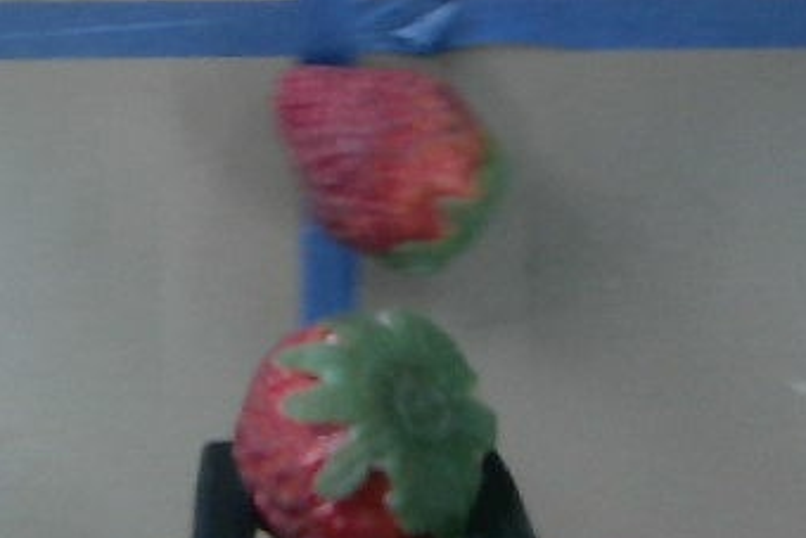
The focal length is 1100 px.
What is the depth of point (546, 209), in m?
0.198
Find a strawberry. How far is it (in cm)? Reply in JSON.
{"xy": [363, 432], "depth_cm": 13.2}
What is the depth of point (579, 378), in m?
0.203
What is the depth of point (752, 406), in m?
0.205
